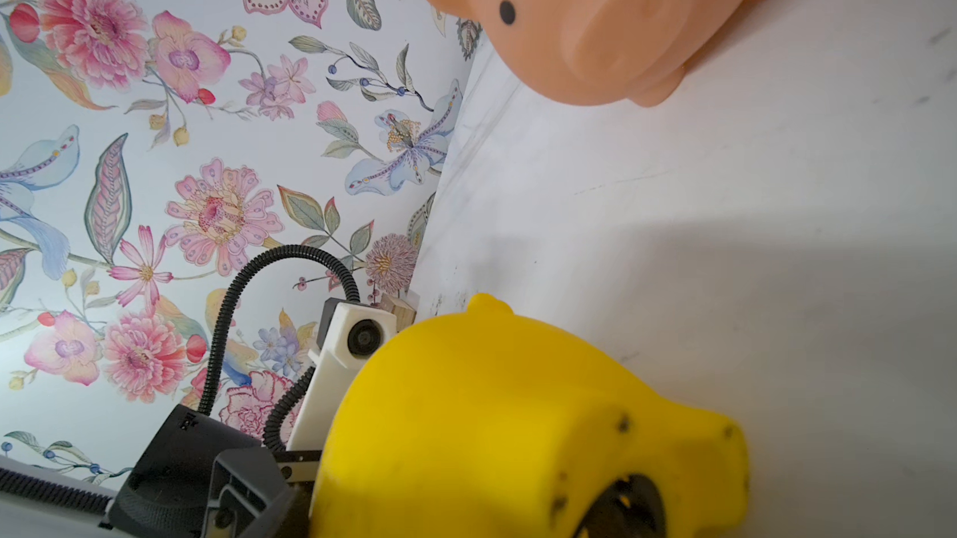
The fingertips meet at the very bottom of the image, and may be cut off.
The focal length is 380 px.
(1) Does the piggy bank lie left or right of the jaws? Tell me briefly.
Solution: Right.
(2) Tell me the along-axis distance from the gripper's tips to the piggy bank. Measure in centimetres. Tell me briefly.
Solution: About 7.3 cm along the axis.
